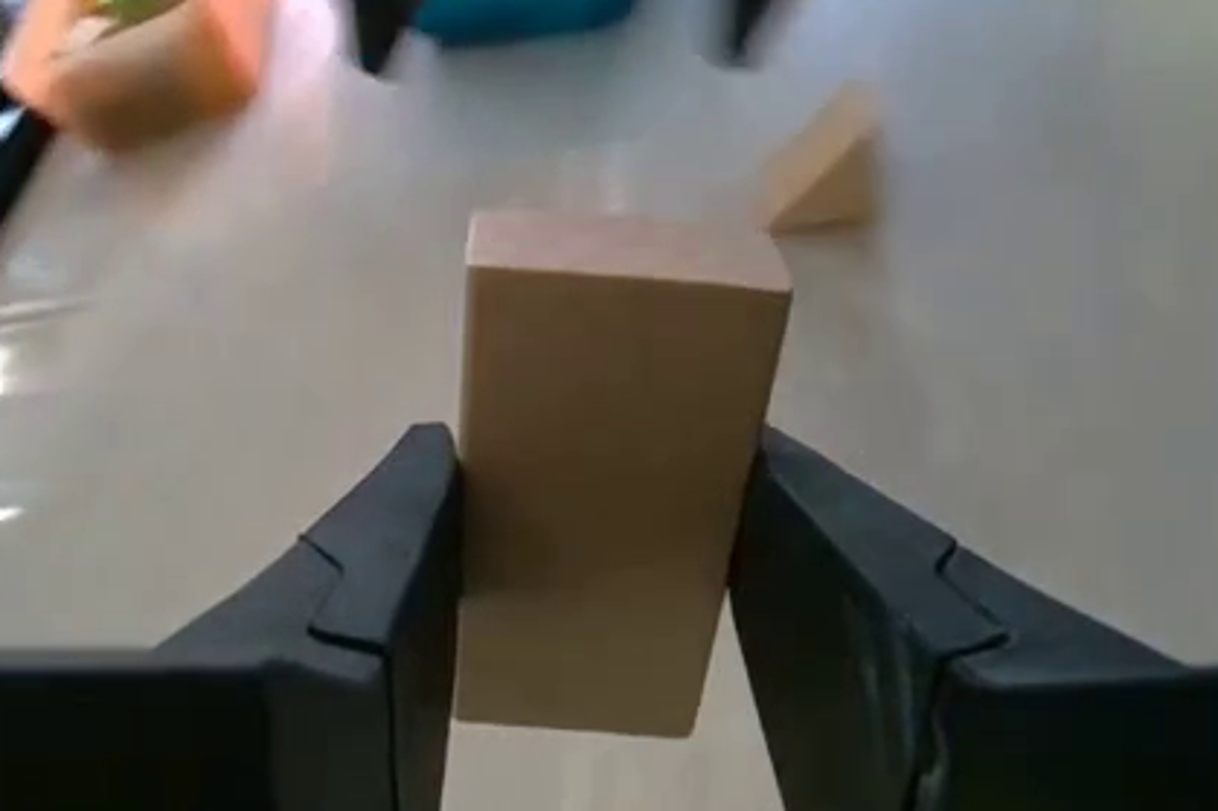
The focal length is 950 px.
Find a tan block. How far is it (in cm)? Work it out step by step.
Position in the image: (626, 309)
Opposite edges: (463, 465), (741, 483)
Span in the image = √((741 - 463)² + (483 - 465)²) = 279 px
True span ≈ 2.7 cm
Distance = focal length × true span / span in the image = 950 × 2.7 / 279 = 9.2 cm
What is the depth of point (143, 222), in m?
0.484
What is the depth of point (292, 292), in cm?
40.9
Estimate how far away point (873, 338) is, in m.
0.295
